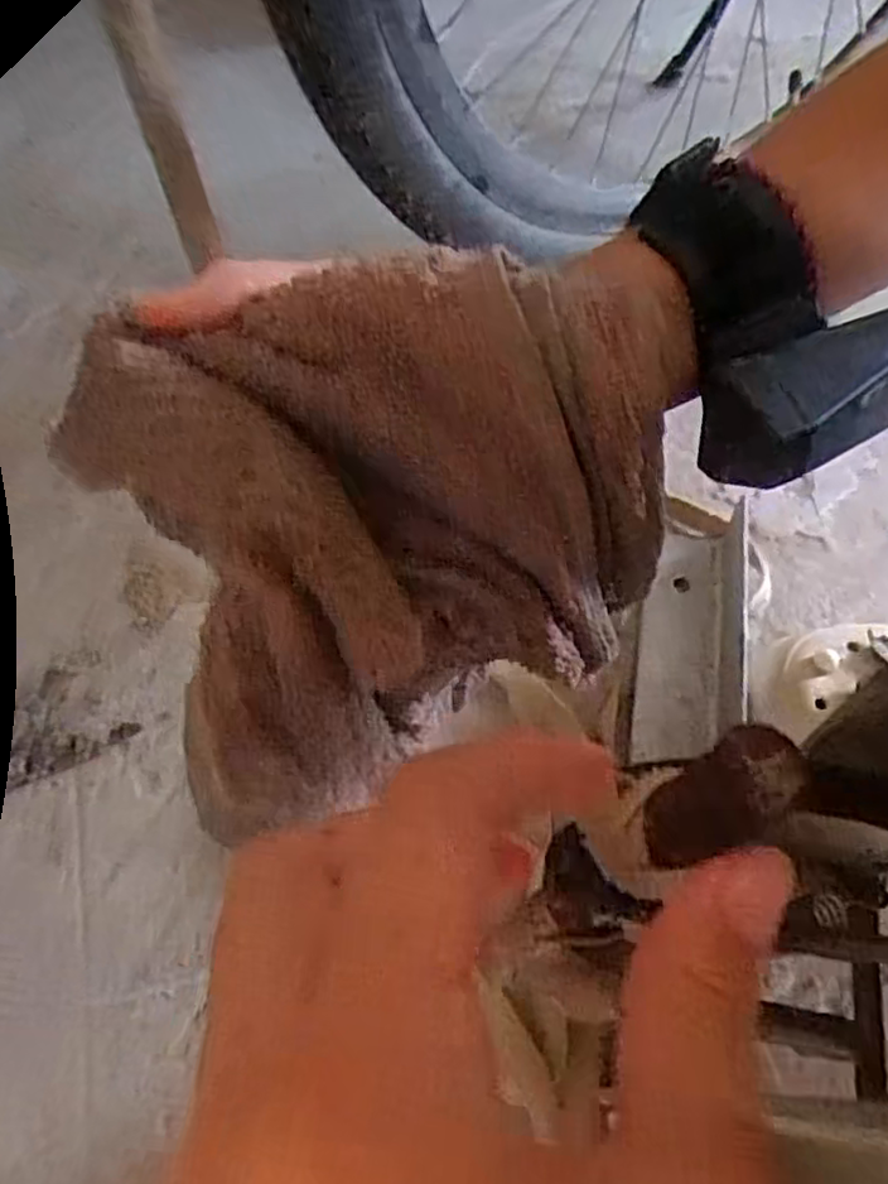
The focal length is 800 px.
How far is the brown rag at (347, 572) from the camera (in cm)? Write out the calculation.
Edges: (88, 488), (582, 291)
Actual size: about 13.3 cm
Apparent size = sqrt((582 - 88)^2 + (488 - 291)^2) = 532 px
Distance from the camera = focal length * actual size / apparent size = 800 * 13.3 / 532 = 20.0 cm
